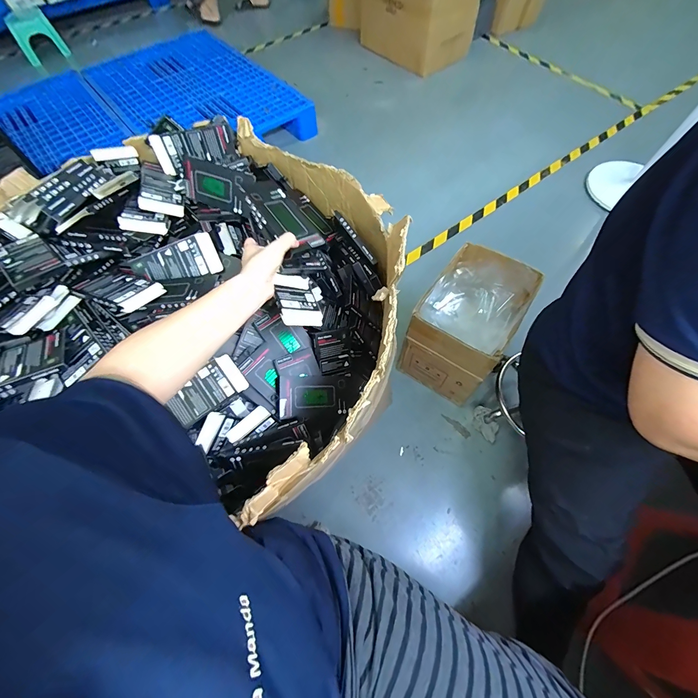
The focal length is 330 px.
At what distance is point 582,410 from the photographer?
0.565 meters

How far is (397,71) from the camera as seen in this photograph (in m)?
1.826

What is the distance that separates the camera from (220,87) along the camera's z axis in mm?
1671

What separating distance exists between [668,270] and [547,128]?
173.6 cm

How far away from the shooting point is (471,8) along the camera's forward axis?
1693mm

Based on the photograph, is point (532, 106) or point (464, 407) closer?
point (464, 407)

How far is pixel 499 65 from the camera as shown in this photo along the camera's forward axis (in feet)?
6.044

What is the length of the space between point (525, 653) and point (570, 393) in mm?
394

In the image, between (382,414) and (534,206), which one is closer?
(382,414)

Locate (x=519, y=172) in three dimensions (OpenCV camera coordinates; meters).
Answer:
(0.770, -0.796, 1.487)

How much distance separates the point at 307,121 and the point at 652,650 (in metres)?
2.048

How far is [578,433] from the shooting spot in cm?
56.9

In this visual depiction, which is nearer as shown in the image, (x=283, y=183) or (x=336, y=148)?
(x=283, y=183)

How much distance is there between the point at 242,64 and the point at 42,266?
171.9cm

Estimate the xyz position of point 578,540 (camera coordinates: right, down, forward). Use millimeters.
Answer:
(405, 338, 583)

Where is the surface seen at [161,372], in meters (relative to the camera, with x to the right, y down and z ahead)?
(-0.219, 0.027, 0.385)

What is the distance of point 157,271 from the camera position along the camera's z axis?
23.93 inches

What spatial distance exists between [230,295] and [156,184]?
16.77 inches

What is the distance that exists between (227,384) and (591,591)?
2.445 ft

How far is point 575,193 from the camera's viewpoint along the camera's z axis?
4.766ft

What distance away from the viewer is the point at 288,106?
60.15 inches

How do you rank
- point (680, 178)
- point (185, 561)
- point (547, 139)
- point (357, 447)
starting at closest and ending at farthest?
point (185, 561), point (680, 178), point (357, 447), point (547, 139)

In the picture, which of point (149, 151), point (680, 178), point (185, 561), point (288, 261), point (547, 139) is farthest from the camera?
point (547, 139)
